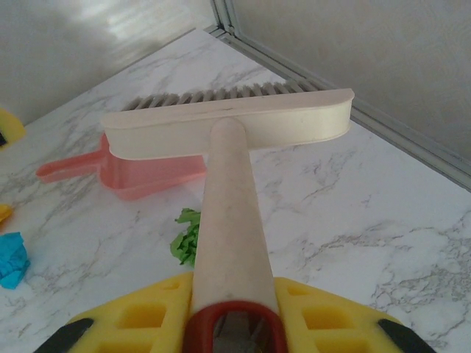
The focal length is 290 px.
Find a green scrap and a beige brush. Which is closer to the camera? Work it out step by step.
Green scrap: pixel (184, 244), depth ≈ 27.3 cm
Beige brush: pixel (221, 123), depth ≈ 15.7 cm
Depths: 15.7 < 27.3
Answer: beige brush
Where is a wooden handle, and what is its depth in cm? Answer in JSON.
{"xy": [232, 270], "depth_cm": 7.4}
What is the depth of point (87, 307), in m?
0.284
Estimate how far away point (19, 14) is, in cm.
44.7
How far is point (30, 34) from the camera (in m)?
0.468
